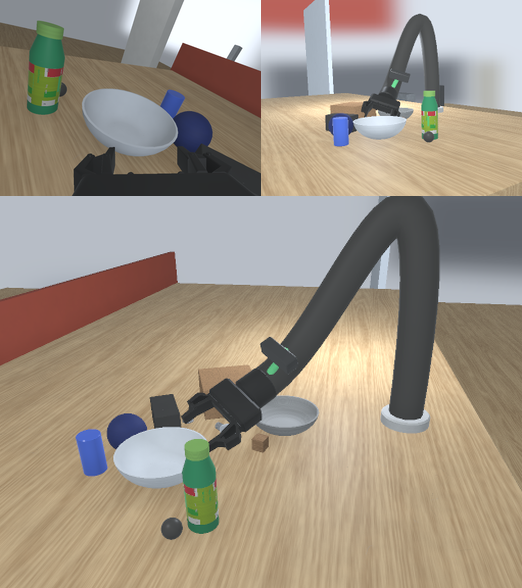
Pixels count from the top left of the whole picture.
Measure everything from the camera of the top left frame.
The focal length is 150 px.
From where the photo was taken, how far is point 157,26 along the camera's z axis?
1.175 metres

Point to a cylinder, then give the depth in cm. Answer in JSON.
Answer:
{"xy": [172, 102], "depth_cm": 28.8}

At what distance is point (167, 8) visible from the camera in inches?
43.23

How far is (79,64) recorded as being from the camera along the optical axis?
1.540ft

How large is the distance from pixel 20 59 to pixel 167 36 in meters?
1.069

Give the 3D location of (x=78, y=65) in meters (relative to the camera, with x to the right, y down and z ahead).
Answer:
(-0.157, -0.098, 0.460)

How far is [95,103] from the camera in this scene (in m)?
0.250

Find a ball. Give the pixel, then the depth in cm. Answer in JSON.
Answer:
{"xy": [192, 130], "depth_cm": 22.2}

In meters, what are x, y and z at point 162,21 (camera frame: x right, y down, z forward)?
(0.237, -0.565, 1.136)

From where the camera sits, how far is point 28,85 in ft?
0.686

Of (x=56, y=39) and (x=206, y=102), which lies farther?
(x=206, y=102)

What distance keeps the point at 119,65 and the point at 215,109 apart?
0.383 m

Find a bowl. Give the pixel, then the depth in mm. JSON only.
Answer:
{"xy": [128, 122], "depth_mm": 272}

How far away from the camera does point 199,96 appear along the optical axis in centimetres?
59.1

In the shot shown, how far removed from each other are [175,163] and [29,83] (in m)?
0.233

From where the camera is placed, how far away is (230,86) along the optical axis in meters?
0.674

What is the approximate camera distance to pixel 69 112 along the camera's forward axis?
0.250 meters

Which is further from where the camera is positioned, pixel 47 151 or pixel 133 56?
pixel 133 56

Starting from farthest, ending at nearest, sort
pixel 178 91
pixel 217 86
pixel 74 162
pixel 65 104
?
1. pixel 217 86
2. pixel 178 91
3. pixel 65 104
4. pixel 74 162

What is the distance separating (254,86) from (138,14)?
41.74 inches

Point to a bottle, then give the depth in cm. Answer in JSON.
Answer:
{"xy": [45, 69], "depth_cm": 19.5}
